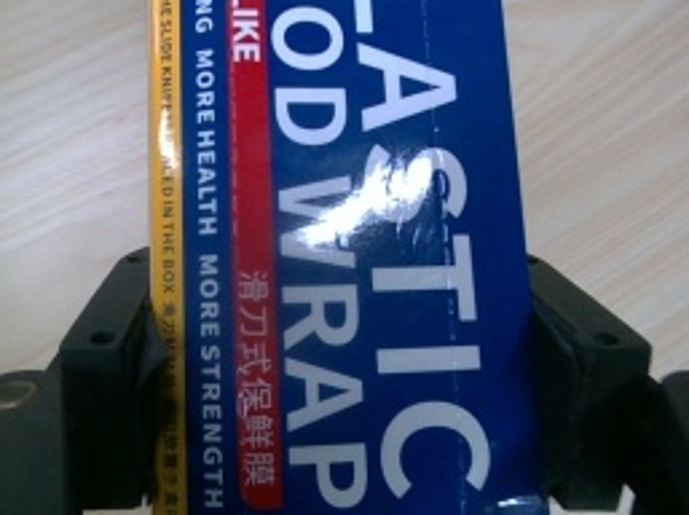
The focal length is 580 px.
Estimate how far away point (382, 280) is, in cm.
8.5
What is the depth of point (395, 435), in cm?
8.1
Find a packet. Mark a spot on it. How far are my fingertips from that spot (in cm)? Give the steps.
Where the fingertips would meet: at (318, 288), depth ≈ 11.4 cm
Packet: at (349, 457), depth ≈ 8.0 cm
Forward = object depth - fingertip depth = 8.0 - 11.4 = -3.4 cm
Right of the fingertips ≈ 0.2 cm
Down from the fingertips ≈ 2.1 cm
Straight-line distance = √(forward² + right² + down²) = √((-3.4)² + 0.2² + 2.1²) = 4.0 cm
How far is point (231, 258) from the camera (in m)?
0.084
